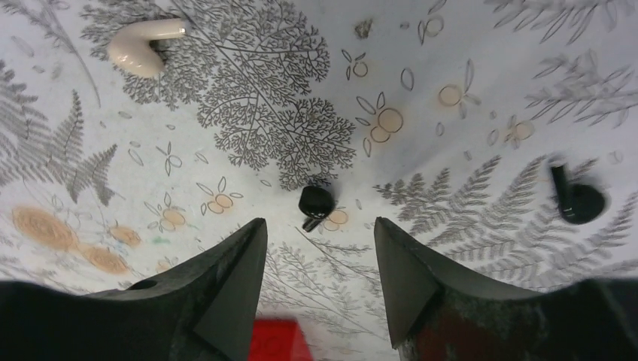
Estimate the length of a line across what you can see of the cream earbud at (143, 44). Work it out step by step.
True size ≈ 2.2 cm
Endpoints: (127, 70), (160, 20)
Size in the image = √((160 − 127)² + (70 − 20)²) = 60 px
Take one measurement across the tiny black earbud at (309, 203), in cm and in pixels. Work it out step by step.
True size ≈ 1.6 cm
Endpoints: (301, 195), (324, 218)
Size in the image = √((324 − 301)² + (218 − 195)²) = 33 px
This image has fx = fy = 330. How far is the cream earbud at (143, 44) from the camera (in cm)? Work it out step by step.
Distance from the camera = focal length × true size ÷ size in the image = 330 × 2.2 ÷ 60 = 12.1 cm
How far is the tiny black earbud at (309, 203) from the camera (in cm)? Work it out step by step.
Distance from the camera = focal length × true size ÷ size in the image = 330 × 1.6 ÷ 33 = 16.0 cm
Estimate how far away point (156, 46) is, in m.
0.12
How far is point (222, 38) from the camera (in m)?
0.12
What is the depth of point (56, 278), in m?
0.25
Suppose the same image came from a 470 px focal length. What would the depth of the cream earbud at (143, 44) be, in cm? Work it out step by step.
Distance from the camera = focal length × true size ÷ size in the image = 470 × 2.2 ÷ 60 = 17.2 cm
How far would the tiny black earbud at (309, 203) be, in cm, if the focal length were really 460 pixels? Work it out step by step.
Distance from the camera = focal length × true size ÷ size in the image = 460 × 1.6 ÷ 33 = 22.3 cm
